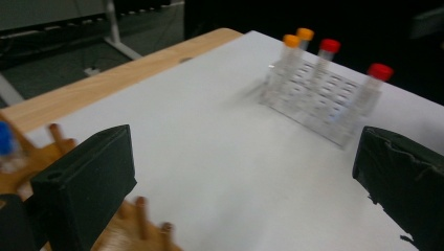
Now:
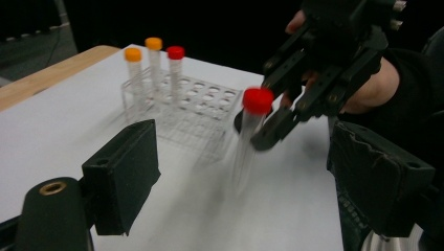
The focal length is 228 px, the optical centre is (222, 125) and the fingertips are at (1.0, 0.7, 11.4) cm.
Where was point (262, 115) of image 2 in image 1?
out of view
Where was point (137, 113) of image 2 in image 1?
[272, 92]
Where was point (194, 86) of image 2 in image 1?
[331, 78]
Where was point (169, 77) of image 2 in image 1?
[308, 66]
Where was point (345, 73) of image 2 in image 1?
out of view
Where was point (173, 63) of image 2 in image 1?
[325, 54]
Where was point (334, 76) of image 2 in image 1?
out of view
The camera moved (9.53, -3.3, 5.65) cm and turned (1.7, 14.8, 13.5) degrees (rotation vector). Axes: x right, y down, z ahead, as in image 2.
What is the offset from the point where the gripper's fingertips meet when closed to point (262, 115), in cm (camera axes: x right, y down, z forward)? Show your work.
In image 1: out of view, so can't triangulate
Estimated depth ≈ 16.2 cm
Right of the camera = (x − centre x) × depth / focal length = (262 − 222) × 16.2 / 228 = 2.8 cm
Down from the camera = (y − centre y) × depth / focal length = (115 − 125) × 16.2 / 228 = -0.7 cm
From the fingertips = (right, down, depth) − fingertips = (2.8, -0.7, 16.2) − (1.0, 0.7, 11.4) = (1.8, -1.4, 4.8) cm
Would closing now pinch that exact spot? no
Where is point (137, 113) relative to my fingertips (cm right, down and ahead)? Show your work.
In image 1: (272, 92)
Lens distortion: small
Without the rotation = (272, 92) rotated by (-1.7, -14.8, -13.5) degrees = (205, 96)
Disparity in x = 205 − 137 = 68 px
Pixels from centre = 205 − 222 = -17 px
Depth = (focal length × move right − pixels from centre × move ahead) / disparity = (228 × 9.53 − (-17) × 5.65) / 68 = (2172.84 − (-96.05)) / 68 = 2268.89 / 68 = 33.4 cm
Right of the camera = (x − centre x) × depth / focal length = (137 − 222) × 33.4 / 228 = -12.5 cm
Down from the camera = (y − centre y) × depth / focal length = (113 − 125) × 33.4 / 228 = -1.8 cm
From the fingertips = (right, down, depth) − fingertips = (-12.5, -1.8, 33.4) − (1.0, 0.7, 11.4) = (-13.5, -2.5, 22.0) cm
Would closing now pinch that exact spot? no
